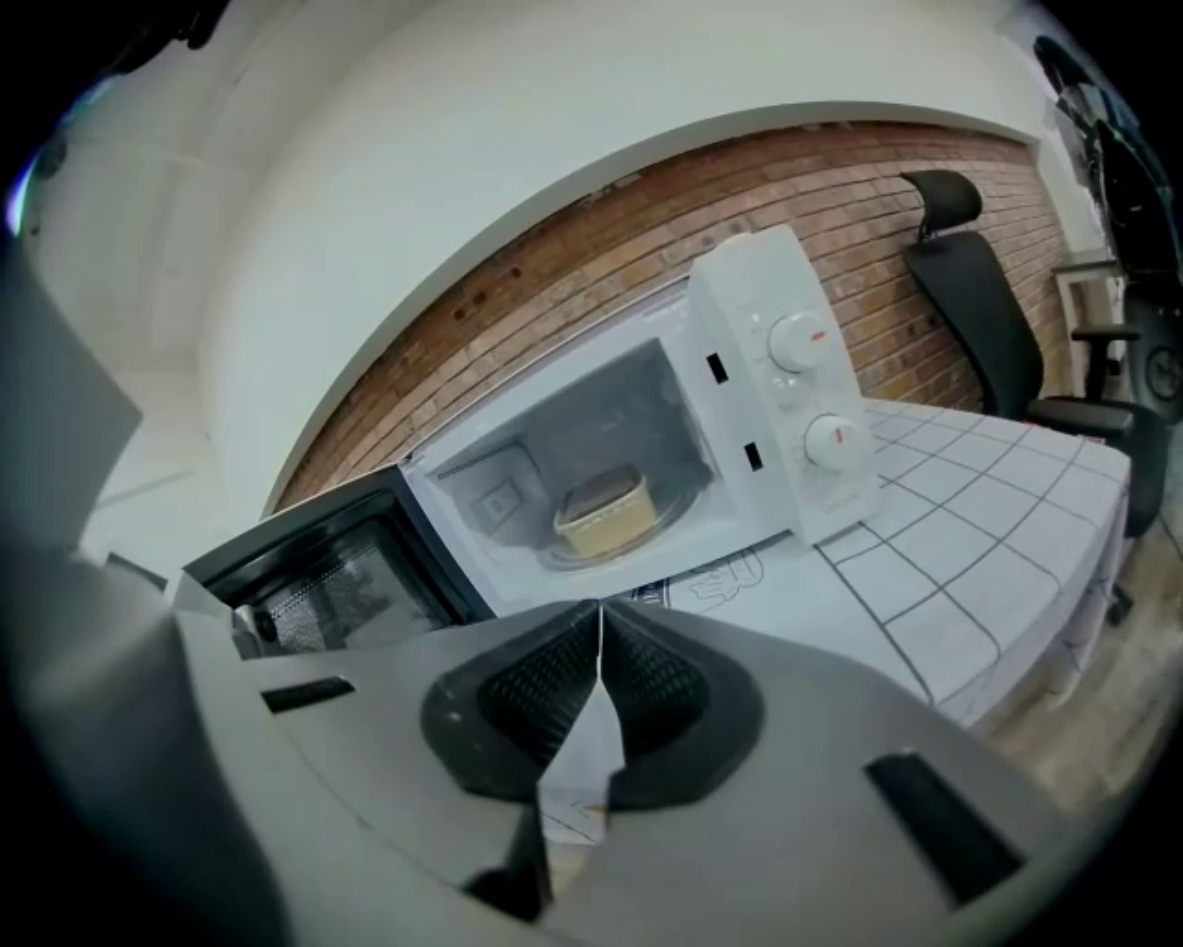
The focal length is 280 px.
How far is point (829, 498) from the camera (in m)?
0.183
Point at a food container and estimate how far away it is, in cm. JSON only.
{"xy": [605, 513], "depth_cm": 28.8}
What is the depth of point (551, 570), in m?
0.319
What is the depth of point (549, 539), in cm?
42.7
